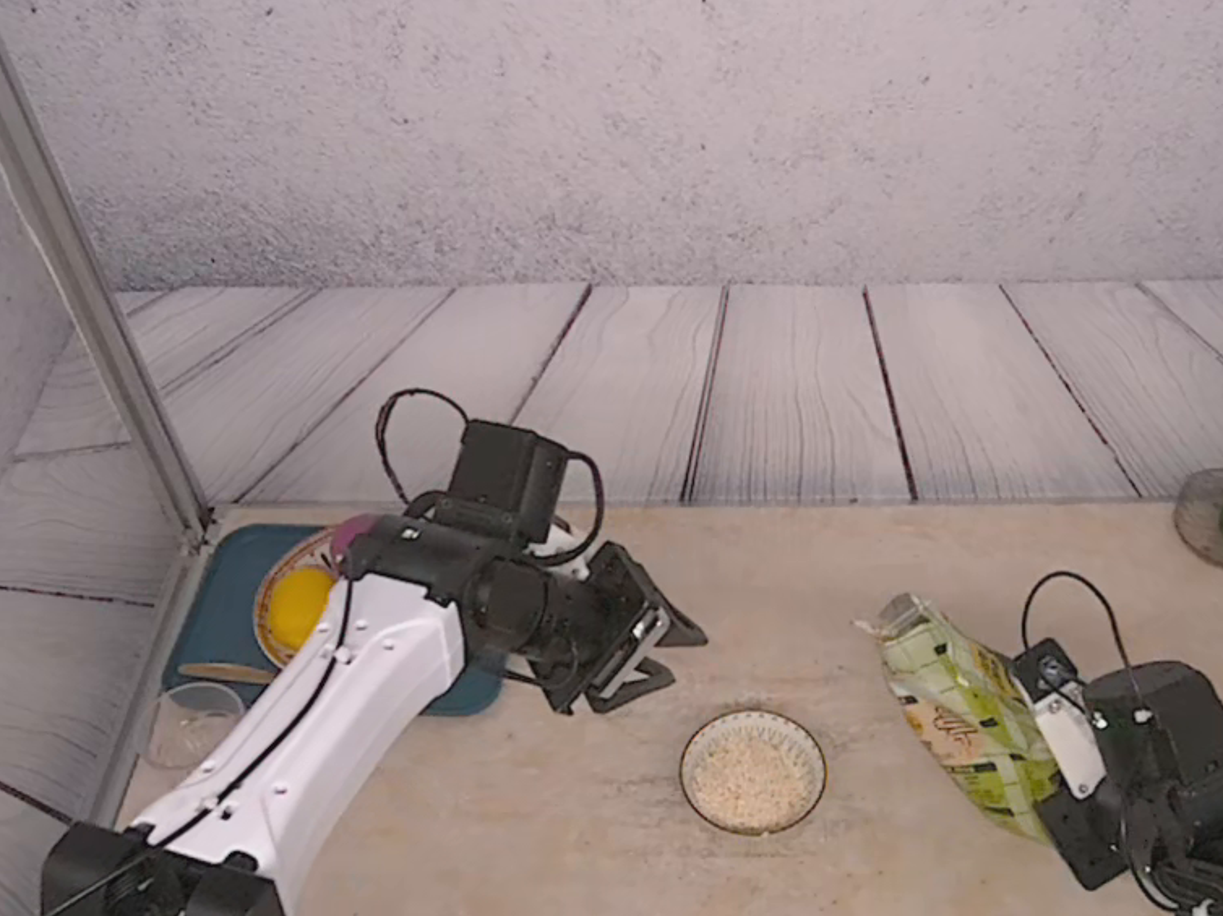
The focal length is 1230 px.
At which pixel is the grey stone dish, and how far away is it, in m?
(1197, 506), 1.220 m
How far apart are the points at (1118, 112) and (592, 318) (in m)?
0.47
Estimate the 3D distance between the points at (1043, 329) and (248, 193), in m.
0.70
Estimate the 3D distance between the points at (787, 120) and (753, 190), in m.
0.06
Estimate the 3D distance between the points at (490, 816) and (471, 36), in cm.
61.4
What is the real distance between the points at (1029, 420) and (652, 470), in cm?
37.4
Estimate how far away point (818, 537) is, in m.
1.23
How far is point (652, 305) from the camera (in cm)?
109.2
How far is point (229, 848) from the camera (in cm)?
48.6
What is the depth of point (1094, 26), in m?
0.91
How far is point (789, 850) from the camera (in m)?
0.99
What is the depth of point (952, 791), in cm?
92.5
